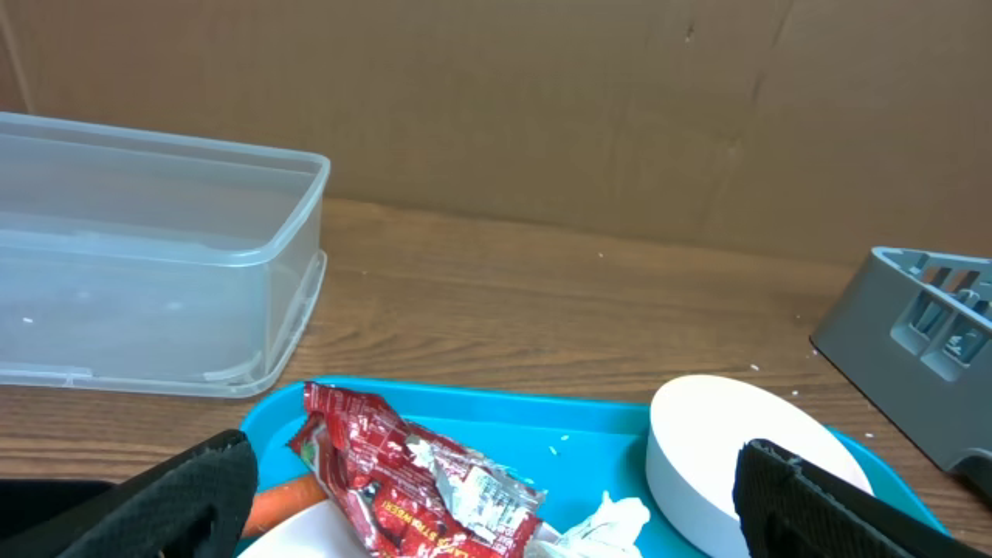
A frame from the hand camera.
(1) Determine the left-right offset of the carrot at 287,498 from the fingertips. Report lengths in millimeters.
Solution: 95 to the left
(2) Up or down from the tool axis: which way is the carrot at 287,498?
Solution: down
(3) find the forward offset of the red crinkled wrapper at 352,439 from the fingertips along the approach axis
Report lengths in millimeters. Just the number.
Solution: 99
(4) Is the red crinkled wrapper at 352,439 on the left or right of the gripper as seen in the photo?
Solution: left
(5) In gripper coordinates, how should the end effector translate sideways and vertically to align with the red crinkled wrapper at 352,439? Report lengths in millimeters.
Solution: 64 to the left, 90 down
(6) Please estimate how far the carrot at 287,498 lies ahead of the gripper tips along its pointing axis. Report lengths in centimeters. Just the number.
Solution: 9.0
